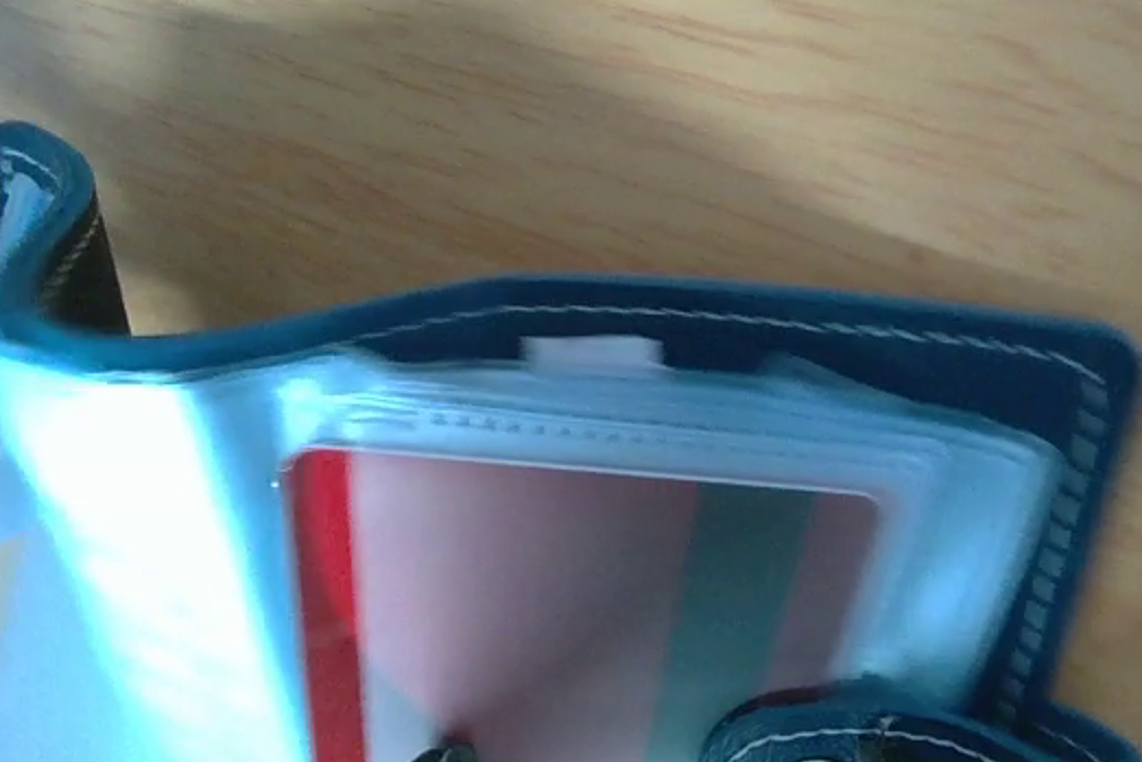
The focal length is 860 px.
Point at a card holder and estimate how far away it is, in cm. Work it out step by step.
Pixel: (357, 538)
Edges: (46, 522), (1049, 708)
Size in pixels = sqrt((1049 - 46)^2 + (708 - 522)^2) = 1020 px
Actual size: about 10.8 cm
Distance = focal length * actual size / size in pixels = 860 * 10.8 / 1020 = 9.1 cm
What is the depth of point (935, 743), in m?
0.087
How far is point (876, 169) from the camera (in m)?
0.079
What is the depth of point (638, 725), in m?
0.095
